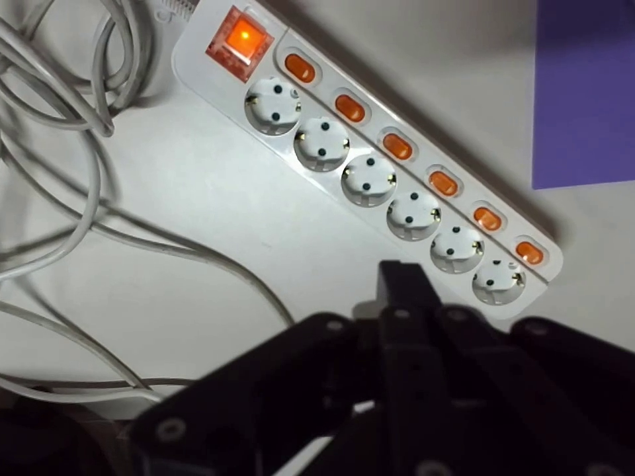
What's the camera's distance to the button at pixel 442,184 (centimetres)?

34

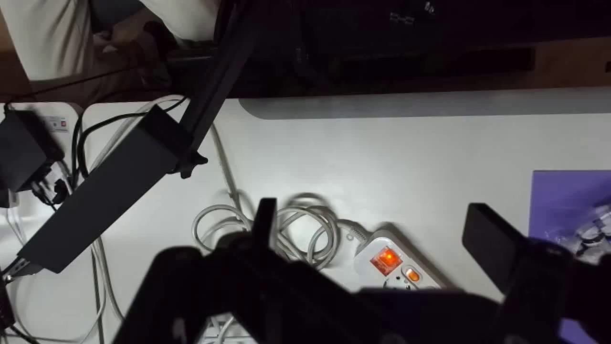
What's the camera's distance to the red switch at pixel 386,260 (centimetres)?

51

